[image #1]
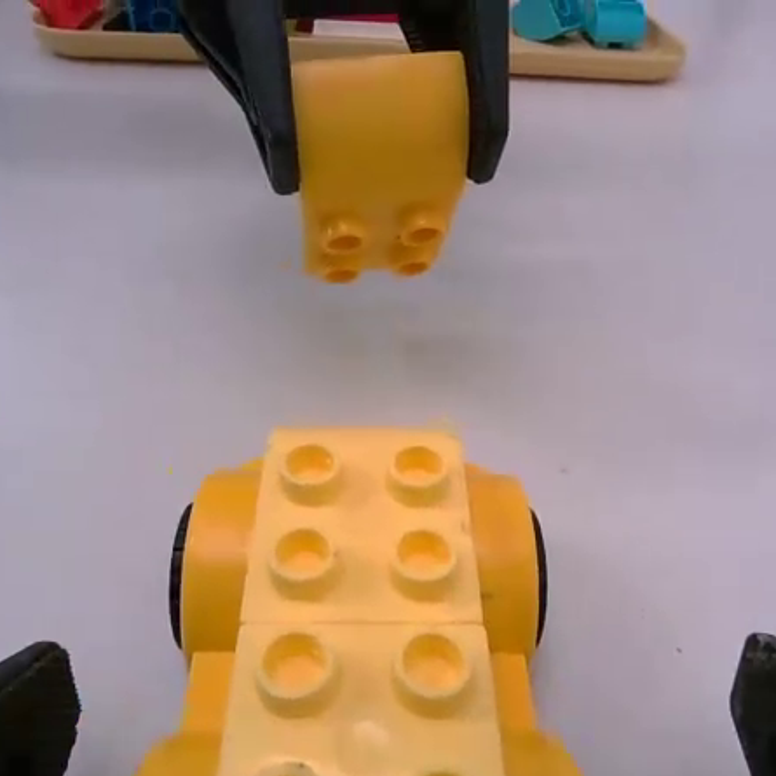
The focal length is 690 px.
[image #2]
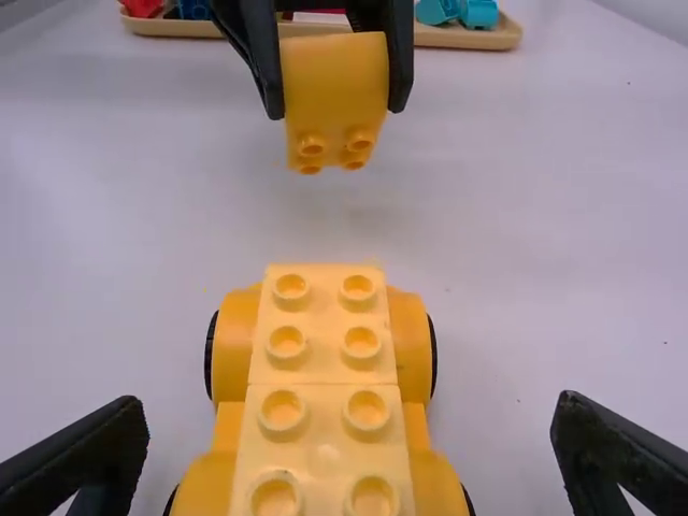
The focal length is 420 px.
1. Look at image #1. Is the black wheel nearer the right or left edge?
left
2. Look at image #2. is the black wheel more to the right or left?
left
